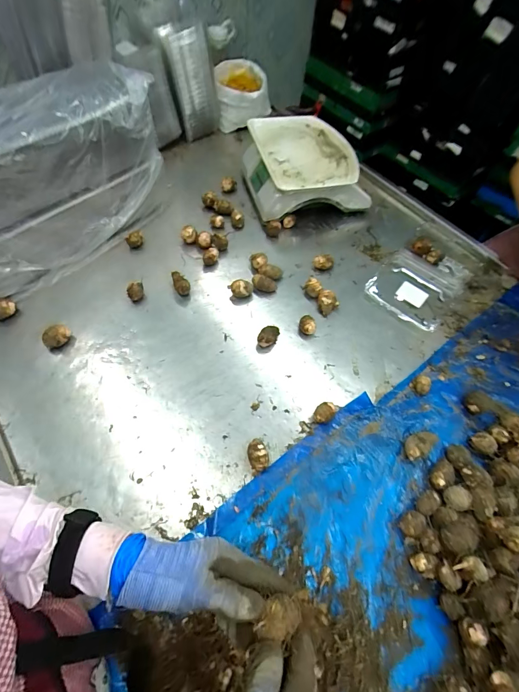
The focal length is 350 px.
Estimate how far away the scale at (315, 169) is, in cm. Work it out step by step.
Edge pixels: (243, 168), (360, 168)
True size ~ 30.4 cm
Size in pixels = 360 - 243 = 117 px
Distance from the camera = focal length * true size / size in pixels = 350 * 30.4 / 117 = 90.9 cm
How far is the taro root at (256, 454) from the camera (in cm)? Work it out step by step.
Edge pixels: (252, 440), (263, 470)
True size ~ 5.4 cm
Size in pixels = sqrt((263 - 252)**2 + (470 - 440)**2) = 32 px
Distance from the camera = focal length * true size / size in pixels = 350 * 5.4 / 32 = 59.1 cm
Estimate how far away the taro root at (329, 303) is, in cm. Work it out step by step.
Edge pixels: (325, 289), (325, 317)
True size ~ 6.0 cm
Size in pixels = 317 - 289 = 28 px
Distance from the camera = focal length * true size / size in pixels = 350 * 6.0 / 28 = 75.0 cm
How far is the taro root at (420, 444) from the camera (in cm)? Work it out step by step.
Edge pixels: (403, 443), (436, 443)
True size ~ 5.6 cm
Size in pixels = 436 - 403 = 33 px
Distance from the camera = focal length * true size / size in pixels = 350 * 5.6 / 33 = 59.4 cm
